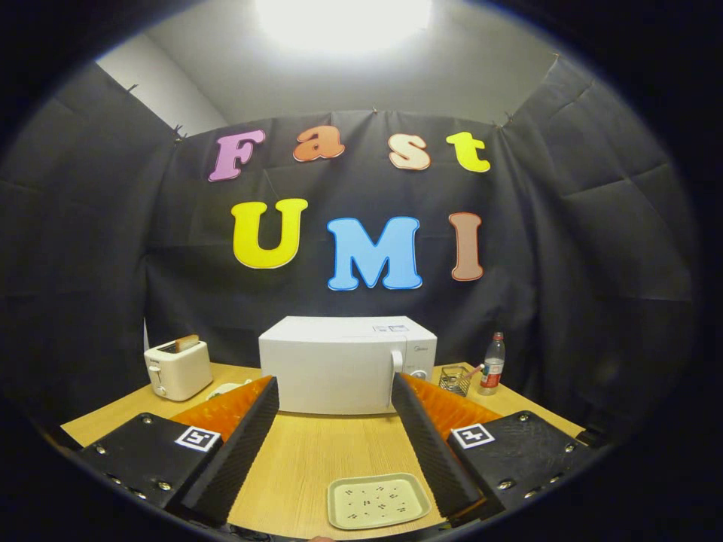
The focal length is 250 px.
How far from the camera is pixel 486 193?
939 mm

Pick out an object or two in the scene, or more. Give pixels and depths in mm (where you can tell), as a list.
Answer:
- cream toaster (177,368): 435 mm
- wooden table (314,451): 346 mm
- small clear glass container (456,379)
- plastic bottle (492,364): 567 mm
- white microwave (340,366): 492 mm
- pale square plate (377,500)

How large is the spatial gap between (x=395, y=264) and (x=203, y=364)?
0.76 metres

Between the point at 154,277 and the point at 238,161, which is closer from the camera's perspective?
the point at 154,277

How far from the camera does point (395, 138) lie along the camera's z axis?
0.96m

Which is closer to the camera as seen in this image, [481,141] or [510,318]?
[510,318]

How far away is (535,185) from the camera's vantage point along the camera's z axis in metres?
0.86

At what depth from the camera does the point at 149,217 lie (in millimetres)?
763

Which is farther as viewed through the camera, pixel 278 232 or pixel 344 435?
pixel 278 232

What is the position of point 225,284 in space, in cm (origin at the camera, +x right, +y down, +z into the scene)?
(-51.3, 5.7, 83.3)

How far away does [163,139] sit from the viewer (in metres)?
0.75

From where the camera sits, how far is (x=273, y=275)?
2.839ft

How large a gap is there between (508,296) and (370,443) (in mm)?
801

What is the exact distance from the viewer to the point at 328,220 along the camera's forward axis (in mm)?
904

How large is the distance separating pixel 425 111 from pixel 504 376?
1.49m

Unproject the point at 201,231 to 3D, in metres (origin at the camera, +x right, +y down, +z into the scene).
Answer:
(-0.643, -0.194, 0.840)

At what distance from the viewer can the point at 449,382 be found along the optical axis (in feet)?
1.88

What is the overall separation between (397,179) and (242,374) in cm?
102.9
